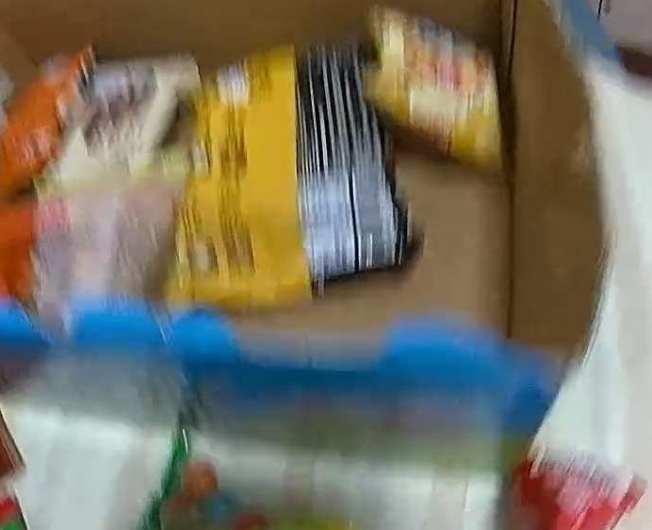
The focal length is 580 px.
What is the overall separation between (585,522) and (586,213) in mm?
105

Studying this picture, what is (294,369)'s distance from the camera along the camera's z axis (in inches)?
5.85

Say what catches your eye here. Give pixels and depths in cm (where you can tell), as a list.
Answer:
- cardboard box [548,203]
- red bag [568,515]: 17.8 cm

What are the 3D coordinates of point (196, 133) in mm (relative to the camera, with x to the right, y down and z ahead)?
(-62, -67, 283)

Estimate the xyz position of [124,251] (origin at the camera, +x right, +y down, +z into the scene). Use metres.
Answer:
(-0.087, -0.008, 0.246)

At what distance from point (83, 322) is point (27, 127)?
0.735 feet

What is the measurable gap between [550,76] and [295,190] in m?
0.12

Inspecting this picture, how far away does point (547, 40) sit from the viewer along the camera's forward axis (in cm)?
19.5

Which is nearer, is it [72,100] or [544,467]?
[544,467]

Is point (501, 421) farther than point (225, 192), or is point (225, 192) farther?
point (225, 192)

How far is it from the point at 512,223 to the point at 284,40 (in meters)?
0.16

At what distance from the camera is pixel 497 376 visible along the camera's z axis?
13.3cm

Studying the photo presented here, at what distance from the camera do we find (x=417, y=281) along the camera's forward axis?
254mm

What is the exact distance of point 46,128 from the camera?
308mm

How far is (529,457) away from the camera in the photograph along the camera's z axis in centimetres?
20.2

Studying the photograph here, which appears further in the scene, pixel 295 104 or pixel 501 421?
pixel 295 104

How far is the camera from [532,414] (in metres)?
0.15

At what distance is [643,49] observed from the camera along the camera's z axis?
1.46m
